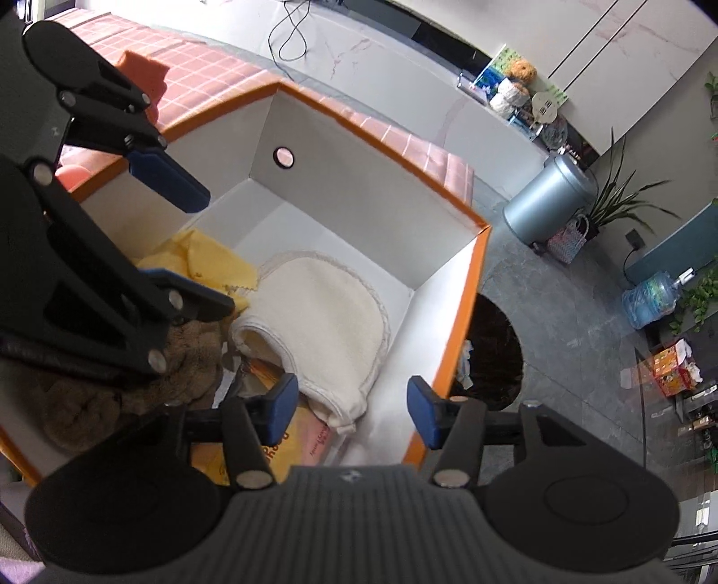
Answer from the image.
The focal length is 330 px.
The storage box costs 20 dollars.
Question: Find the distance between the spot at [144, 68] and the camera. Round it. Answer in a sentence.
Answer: It's about 23 cm away.

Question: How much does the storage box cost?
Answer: The storage box costs 20 dollars.

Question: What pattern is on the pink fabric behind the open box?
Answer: A grid of pale lines

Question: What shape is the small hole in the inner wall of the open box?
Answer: The small hole is round.

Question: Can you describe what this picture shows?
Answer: Black robot grippers are over and beside an open white box with orange edges that holds a cream cloth item and other soft things, in a room with a grey tiled floor, a metal bin and plants.

